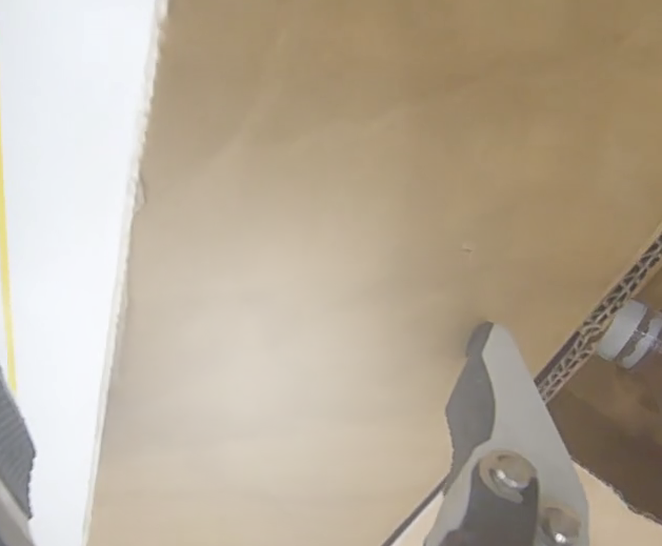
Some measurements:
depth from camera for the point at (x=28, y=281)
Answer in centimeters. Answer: 194 centimetres
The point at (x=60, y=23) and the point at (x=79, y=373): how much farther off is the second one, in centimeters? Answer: 48 centimetres
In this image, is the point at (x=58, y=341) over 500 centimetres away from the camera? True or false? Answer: false
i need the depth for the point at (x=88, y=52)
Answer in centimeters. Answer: 138 centimetres
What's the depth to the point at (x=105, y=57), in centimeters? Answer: 135 centimetres
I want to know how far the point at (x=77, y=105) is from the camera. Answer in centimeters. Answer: 147 centimetres
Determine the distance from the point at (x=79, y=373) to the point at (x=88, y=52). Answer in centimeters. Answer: 123 centimetres
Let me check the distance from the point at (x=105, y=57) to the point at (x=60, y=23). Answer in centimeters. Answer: 25 centimetres
